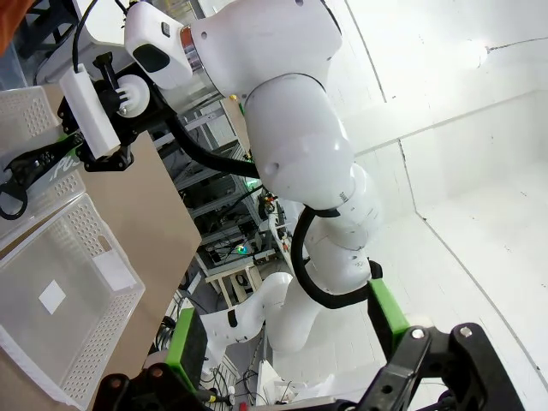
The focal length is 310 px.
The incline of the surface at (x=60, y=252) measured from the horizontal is 1 deg.
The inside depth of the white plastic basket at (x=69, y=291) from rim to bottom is 6.8 cm.
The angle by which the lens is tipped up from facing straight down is 81 deg.
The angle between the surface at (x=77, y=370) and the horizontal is 84 deg.
